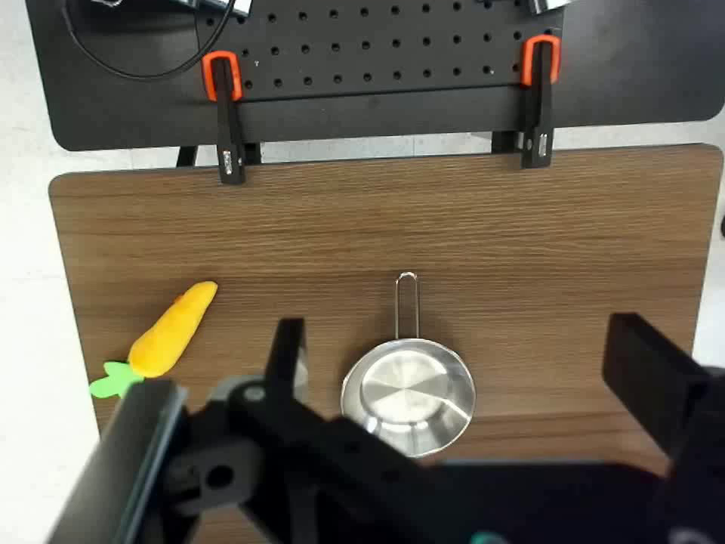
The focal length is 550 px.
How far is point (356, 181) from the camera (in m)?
0.514
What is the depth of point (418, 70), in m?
0.457
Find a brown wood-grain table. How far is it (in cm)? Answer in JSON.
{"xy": [559, 227], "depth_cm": 53.3}
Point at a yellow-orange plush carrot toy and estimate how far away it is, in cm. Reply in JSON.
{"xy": [172, 336], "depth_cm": 50.6}
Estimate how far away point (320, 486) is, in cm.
9.0
